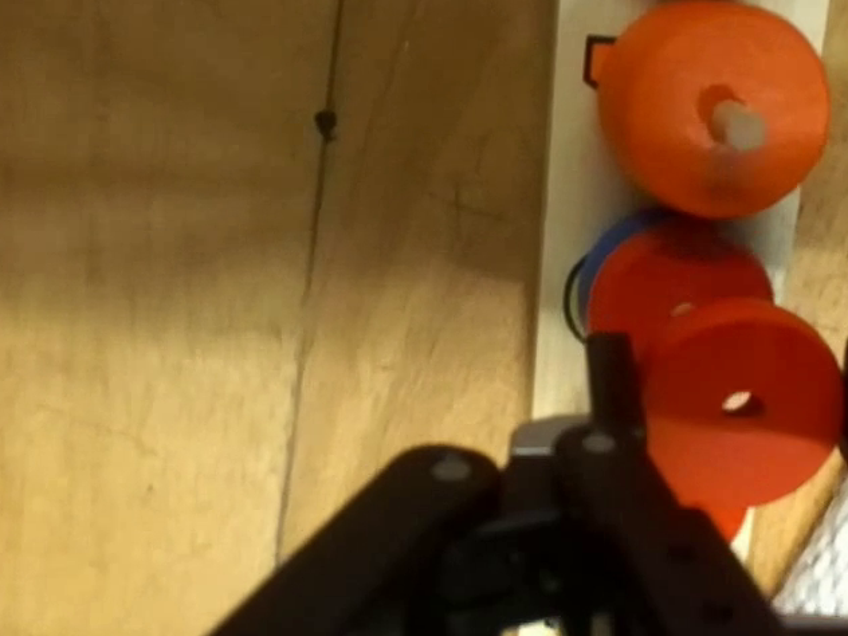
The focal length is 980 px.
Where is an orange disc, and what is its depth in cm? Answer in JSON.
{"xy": [706, 57], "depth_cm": 17.2}
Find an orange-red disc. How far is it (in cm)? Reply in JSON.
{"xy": [737, 368], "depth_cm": 16.0}
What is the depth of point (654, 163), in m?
0.18
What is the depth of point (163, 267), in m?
0.21
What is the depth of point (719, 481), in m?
0.17
